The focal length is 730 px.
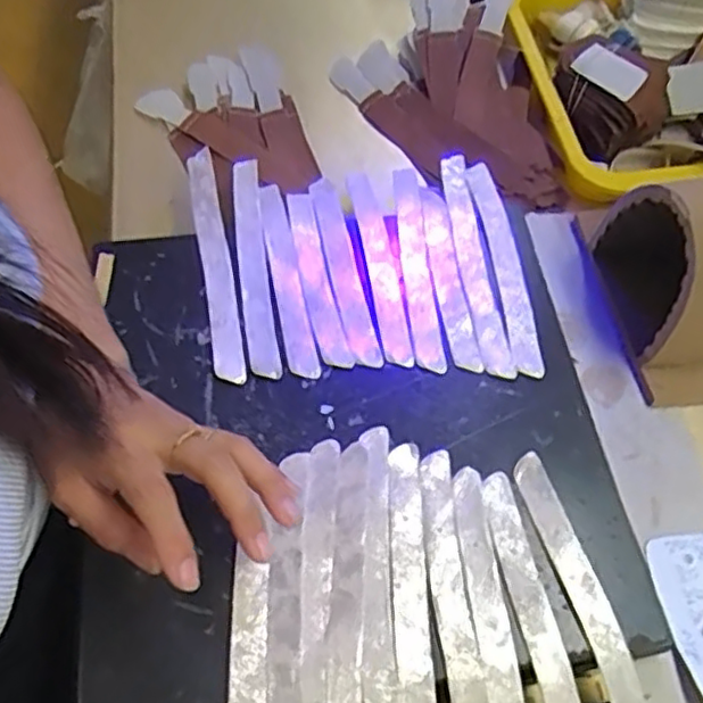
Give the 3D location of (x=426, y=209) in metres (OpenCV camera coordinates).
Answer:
(0.054, -0.103, 0.529)

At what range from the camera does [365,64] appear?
2.129 ft

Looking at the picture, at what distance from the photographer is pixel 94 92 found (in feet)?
2.510

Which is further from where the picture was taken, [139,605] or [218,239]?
[218,239]

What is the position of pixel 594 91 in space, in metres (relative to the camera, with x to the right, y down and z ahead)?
(0.191, -0.205, 0.573)

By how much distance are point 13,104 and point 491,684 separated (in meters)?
0.419

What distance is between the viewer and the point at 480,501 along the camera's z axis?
0.416 meters

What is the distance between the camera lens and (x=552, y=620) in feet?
1.254

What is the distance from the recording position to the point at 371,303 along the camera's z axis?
48.1cm

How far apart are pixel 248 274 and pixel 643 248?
0.267 meters

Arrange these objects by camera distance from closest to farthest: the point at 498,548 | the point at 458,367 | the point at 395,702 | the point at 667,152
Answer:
the point at 395,702 → the point at 498,548 → the point at 458,367 → the point at 667,152

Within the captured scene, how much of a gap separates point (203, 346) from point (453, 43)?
1.140 ft

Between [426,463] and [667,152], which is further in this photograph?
[667,152]

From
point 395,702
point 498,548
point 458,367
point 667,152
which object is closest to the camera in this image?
point 395,702

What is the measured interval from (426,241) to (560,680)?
28.6cm

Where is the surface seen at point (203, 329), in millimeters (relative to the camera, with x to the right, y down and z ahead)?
(-95, -14, 468)

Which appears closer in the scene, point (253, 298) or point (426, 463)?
point (426, 463)

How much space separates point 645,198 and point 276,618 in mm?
339

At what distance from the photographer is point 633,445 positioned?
0.485m

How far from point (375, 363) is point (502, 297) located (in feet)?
0.330

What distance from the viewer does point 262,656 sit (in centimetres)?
36.8

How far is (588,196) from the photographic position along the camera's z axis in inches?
22.44

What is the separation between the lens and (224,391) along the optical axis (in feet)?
1.463
